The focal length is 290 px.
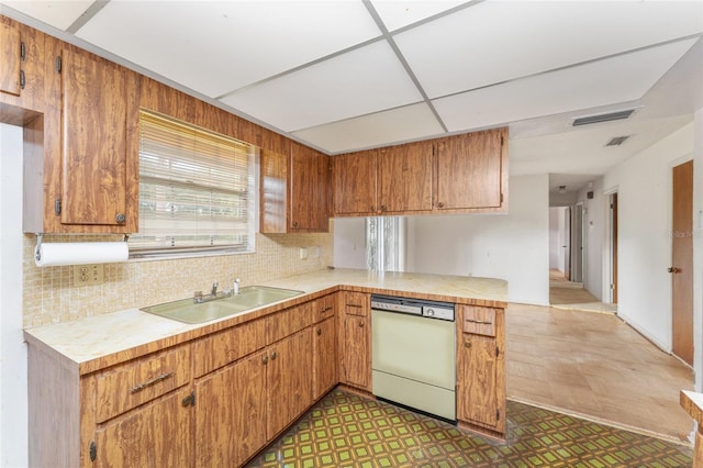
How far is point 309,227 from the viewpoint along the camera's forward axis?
271 centimetres

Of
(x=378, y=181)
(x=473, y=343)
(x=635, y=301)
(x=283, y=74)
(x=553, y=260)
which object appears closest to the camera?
(x=283, y=74)

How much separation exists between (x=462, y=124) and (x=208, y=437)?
8.26ft

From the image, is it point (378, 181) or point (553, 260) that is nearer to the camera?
point (378, 181)

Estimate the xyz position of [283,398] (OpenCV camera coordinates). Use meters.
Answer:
(-0.43, 1.05, 1.83)

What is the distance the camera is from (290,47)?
1.29 m

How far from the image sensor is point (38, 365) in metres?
1.23

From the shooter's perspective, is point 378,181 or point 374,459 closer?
point 374,459

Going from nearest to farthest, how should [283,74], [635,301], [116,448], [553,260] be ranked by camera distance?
[116,448], [283,74], [635,301], [553,260]

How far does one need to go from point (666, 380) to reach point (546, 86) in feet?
9.63

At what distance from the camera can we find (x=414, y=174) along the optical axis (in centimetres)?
260

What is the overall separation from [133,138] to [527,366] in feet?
12.1

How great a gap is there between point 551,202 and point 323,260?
749 centimetres

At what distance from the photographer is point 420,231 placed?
6242 millimetres

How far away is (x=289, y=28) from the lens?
1162 mm

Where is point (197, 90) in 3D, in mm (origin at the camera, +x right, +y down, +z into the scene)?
(-911, -847, 1690)

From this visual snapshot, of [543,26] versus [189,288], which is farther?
[189,288]

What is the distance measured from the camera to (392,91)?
168 cm

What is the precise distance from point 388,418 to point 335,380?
518mm

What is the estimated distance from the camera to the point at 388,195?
2.73 m

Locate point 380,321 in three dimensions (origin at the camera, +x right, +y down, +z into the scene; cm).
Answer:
(23, 68, 224)

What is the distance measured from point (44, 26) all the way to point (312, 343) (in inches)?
83.4

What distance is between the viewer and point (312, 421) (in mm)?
2039
